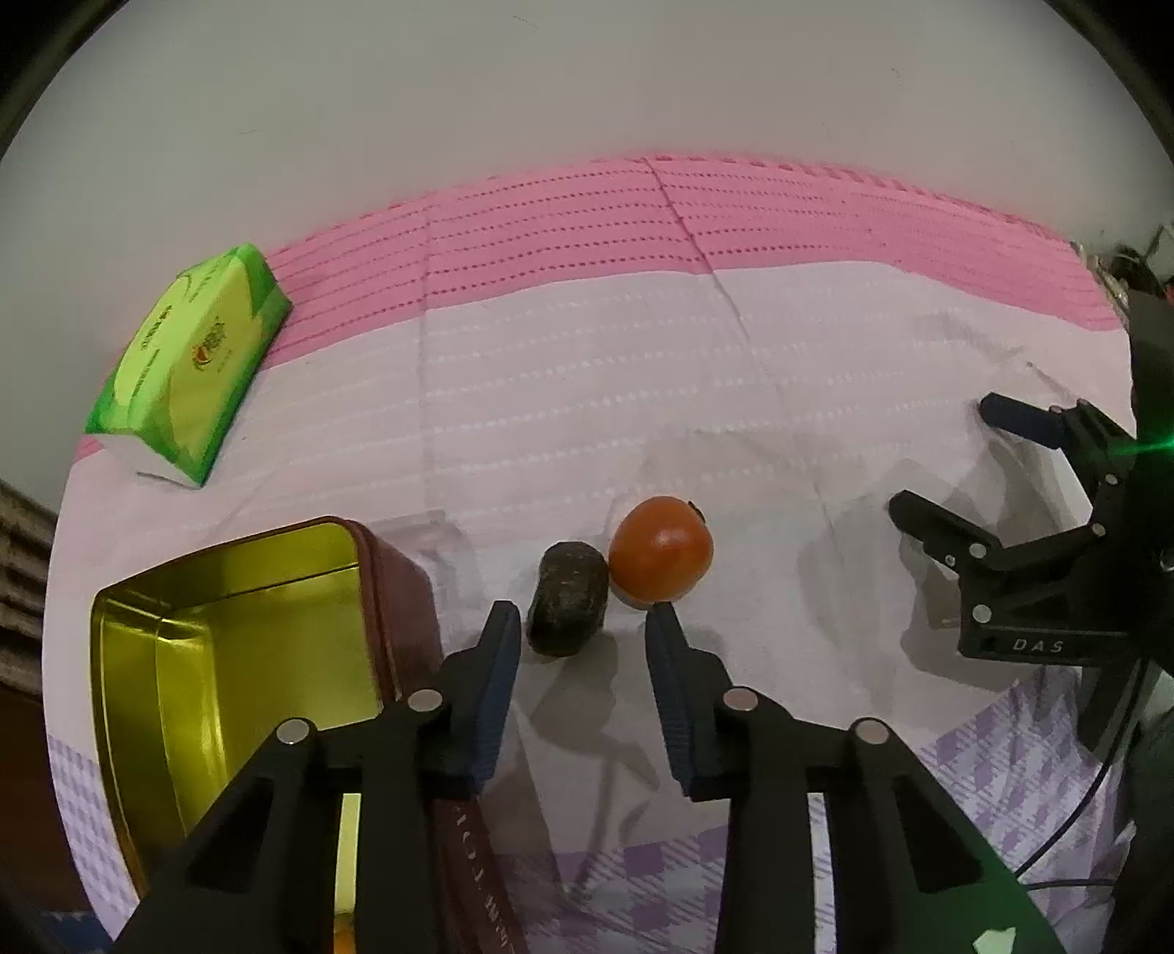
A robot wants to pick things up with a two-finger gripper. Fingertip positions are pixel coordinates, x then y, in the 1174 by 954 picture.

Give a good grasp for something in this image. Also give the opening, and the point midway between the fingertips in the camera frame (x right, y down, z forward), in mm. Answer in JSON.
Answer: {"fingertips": [[508, 594], [641, 622]], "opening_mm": 44, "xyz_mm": [-3, 35, 144]}

